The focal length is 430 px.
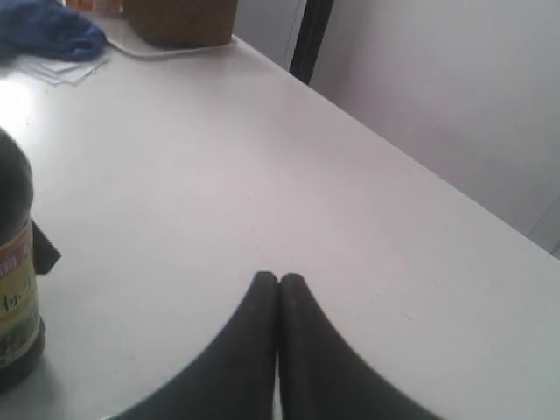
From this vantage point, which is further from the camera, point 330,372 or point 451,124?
point 451,124

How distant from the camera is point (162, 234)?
413 mm

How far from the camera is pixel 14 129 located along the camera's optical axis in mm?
490

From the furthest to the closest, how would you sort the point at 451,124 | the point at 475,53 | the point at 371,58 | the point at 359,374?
the point at 371,58 > the point at 451,124 > the point at 475,53 > the point at 359,374

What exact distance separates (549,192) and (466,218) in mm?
522

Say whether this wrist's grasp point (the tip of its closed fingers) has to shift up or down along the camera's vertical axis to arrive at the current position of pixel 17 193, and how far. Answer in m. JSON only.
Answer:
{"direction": "up", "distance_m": 0.031}

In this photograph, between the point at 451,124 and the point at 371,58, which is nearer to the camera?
the point at 451,124

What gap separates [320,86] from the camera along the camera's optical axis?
1.476m

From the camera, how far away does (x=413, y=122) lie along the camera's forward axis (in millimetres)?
1203

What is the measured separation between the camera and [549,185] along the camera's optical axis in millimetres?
969

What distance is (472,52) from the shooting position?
3.394 feet

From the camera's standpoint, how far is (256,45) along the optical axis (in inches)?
58.01

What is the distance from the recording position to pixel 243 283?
0.389 m

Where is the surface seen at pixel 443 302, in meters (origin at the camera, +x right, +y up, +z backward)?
(0.165, -0.111, -0.437)

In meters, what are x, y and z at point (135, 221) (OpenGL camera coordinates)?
(-0.139, -0.029, -0.419)

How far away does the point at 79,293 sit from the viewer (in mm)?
339

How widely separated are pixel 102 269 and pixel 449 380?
0.303 metres

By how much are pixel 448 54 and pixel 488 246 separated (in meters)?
0.698

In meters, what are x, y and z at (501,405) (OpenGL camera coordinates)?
(0.181, -0.174, -0.354)

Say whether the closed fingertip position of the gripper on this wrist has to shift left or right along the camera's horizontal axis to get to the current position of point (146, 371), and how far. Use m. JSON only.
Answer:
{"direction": "left", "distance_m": 0.091}

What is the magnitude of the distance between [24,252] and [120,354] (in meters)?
0.130

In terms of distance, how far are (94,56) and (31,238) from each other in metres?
0.570

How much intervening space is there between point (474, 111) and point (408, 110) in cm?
19.2

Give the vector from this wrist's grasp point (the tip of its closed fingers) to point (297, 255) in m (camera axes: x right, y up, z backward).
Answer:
(0.019, -0.032, -0.318)

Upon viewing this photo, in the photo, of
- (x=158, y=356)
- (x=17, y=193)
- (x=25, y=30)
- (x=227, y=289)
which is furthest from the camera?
(x=25, y=30)

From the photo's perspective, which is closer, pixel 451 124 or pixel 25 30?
pixel 25 30

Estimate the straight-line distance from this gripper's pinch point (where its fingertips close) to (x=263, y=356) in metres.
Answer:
0.043
